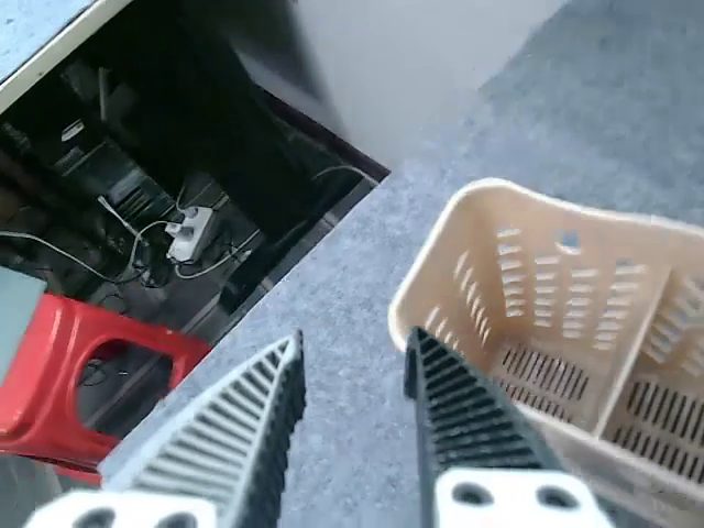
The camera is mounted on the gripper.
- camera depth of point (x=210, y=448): 8.9 centimeters.
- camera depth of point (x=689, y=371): 26.7 centimeters.
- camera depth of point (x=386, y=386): 32.2 centimeters.
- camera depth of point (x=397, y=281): 35.0 centimeters.
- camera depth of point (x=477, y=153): 37.4 centimeters.
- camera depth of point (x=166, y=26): 80.0 centimeters.
